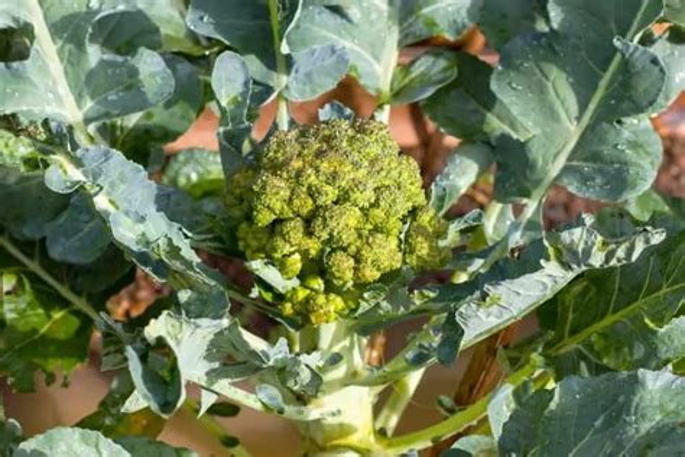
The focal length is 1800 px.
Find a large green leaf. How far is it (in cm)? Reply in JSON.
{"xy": [510, 289], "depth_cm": 106.2}
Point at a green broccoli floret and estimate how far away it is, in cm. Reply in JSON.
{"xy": [333, 213], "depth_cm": 107.1}
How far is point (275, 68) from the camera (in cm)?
122.4
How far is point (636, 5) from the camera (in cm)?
117.2
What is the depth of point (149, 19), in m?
1.230
